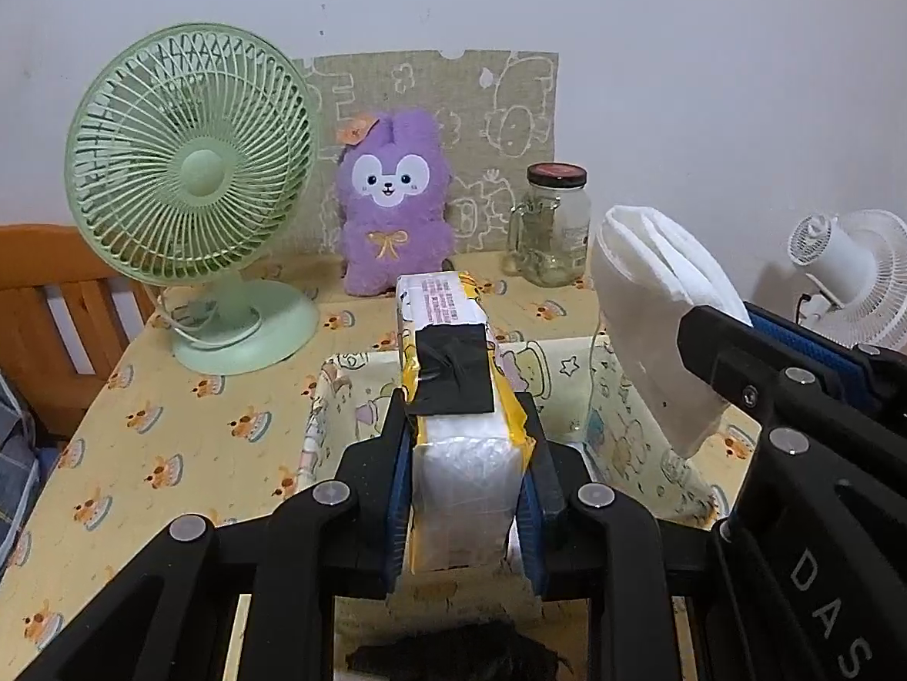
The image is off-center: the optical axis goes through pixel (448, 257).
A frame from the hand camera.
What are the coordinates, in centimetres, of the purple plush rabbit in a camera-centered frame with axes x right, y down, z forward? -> (-7.3, -8.5, 53.2)
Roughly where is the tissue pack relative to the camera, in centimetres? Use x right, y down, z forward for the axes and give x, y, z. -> (-0.1, 1.8, 10.9)
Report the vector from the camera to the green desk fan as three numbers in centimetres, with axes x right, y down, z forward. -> (-19.6, -6.1, 31.2)
